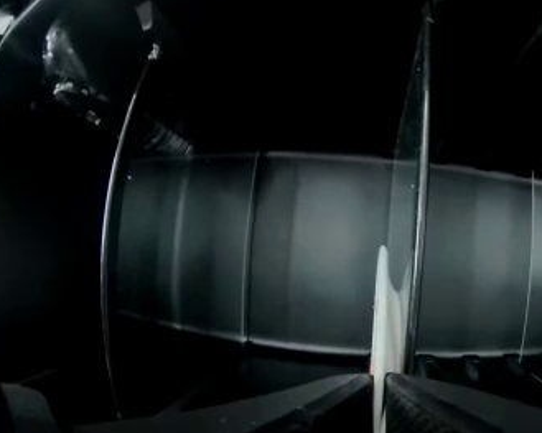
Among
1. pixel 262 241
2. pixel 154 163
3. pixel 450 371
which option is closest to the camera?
pixel 450 371

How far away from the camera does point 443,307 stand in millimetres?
281

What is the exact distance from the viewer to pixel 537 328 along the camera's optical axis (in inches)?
8.24

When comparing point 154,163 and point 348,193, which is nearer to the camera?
point 348,193

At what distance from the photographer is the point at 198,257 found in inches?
17.10

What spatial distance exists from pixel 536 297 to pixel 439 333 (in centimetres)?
18.1

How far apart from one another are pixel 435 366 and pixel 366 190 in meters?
0.28

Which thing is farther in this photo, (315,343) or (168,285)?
(168,285)

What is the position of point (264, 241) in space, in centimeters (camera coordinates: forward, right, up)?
(39.6, -1.1, -3.8)

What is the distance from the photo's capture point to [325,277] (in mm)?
353

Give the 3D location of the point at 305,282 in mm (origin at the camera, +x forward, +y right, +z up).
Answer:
(363, 48, -97)

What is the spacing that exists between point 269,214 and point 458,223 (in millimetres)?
292

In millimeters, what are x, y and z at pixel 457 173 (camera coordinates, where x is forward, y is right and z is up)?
(303, 271, 76)

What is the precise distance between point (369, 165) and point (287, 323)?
272mm

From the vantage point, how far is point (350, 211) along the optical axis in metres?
0.35

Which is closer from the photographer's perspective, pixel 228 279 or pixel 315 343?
pixel 315 343

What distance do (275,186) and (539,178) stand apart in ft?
1.44

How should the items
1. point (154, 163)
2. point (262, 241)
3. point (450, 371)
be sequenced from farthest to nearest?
1. point (154, 163)
2. point (262, 241)
3. point (450, 371)

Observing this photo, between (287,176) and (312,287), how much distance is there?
0.17 metres

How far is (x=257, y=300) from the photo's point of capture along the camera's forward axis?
1.267 ft

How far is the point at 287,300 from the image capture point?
369 millimetres

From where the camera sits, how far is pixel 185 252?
0.45 metres

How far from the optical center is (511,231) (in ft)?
0.84
